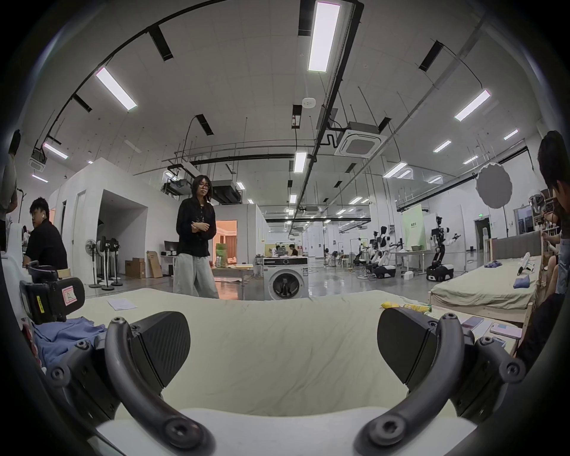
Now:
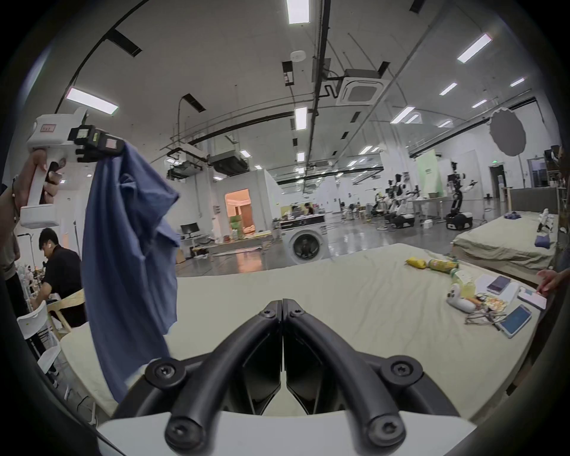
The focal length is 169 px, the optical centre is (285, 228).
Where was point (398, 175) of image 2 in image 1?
[384, 228]
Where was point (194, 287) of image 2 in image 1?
[172, 303]
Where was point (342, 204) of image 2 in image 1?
[326, 250]
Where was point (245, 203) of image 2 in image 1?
[231, 233]
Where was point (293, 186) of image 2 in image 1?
[280, 226]
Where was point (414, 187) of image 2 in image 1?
[398, 239]
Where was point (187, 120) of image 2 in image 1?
[194, 140]
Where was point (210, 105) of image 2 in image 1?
[218, 131]
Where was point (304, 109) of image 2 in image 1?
[304, 153]
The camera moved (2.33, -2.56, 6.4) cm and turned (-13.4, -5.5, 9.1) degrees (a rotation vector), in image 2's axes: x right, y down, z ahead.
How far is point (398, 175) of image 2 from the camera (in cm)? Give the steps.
Same point in image 1: (384, 228)
Lens distortion: too large to triangulate
Depth by eye ≈ 406.6 cm
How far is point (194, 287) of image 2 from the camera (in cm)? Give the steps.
Same point in image 1: (172, 303)
Lens distortion: too large to triangulate
Depth by eye ≈ 96.9 cm
